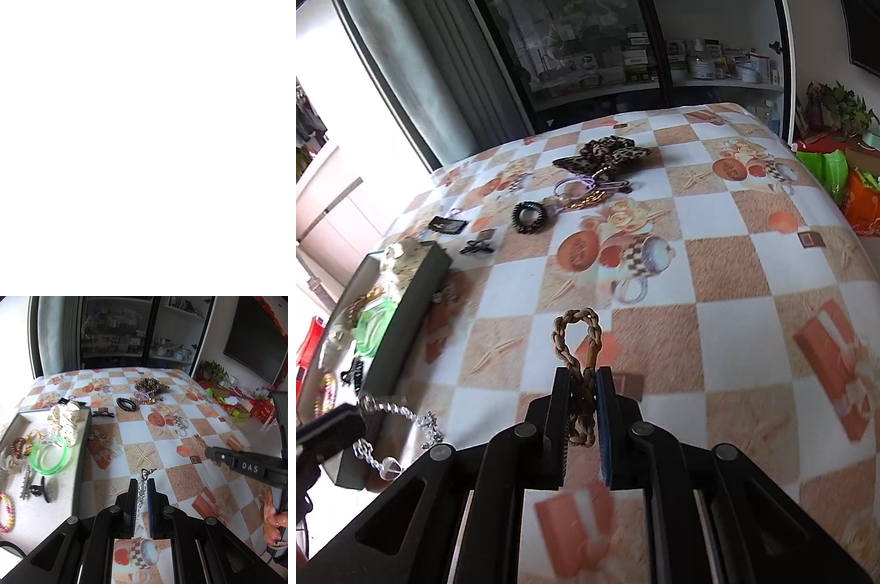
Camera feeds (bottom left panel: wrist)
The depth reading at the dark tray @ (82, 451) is 212 mm.
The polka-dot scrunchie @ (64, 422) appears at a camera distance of 216 mm.
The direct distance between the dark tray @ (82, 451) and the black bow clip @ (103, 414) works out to 124 mm.
